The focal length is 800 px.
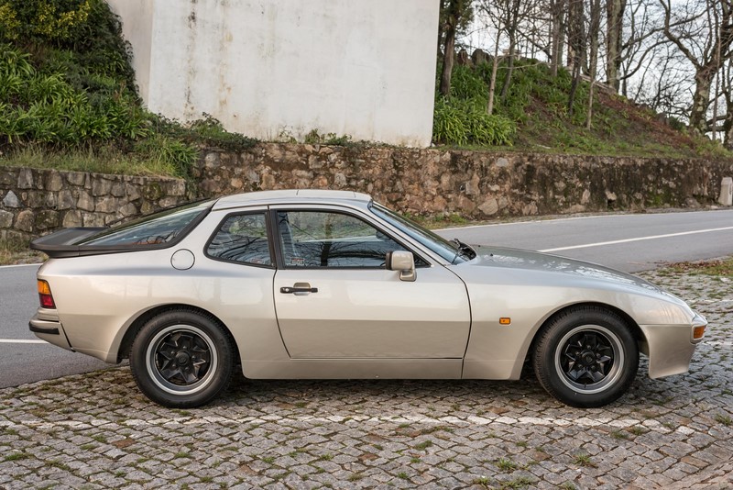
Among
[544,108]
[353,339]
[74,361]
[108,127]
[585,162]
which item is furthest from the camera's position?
[544,108]

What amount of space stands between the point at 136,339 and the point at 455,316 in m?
2.16

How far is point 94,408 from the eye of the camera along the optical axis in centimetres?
550

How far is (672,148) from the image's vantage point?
1071 inches

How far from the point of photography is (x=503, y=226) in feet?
58.1

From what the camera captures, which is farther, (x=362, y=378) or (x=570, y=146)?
(x=570, y=146)

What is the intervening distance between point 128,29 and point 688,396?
632 inches

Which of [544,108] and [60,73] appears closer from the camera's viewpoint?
[60,73]

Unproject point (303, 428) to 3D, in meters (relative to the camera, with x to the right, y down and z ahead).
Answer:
(-0.40, 1.16, 5.09)

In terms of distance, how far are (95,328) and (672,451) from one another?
3791mm

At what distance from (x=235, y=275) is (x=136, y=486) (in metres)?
1.67

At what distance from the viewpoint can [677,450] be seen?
4816 mm

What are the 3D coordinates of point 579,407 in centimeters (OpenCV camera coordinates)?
(146, 112, 552)

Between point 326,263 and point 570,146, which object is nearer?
point 326,263

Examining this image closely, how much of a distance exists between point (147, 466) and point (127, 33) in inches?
627

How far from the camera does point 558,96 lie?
2803 cm

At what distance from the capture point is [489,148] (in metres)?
21.5

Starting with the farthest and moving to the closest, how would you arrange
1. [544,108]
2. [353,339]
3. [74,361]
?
[544,108], [74,361], [353,339]

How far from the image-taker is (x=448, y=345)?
5.42 meters

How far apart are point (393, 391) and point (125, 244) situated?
218 centimetres

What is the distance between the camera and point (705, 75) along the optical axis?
107 feet

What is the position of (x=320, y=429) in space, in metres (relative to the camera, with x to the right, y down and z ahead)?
(-0.29, 1.16, 5.07)

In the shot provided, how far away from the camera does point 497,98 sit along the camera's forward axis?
25.6 metres
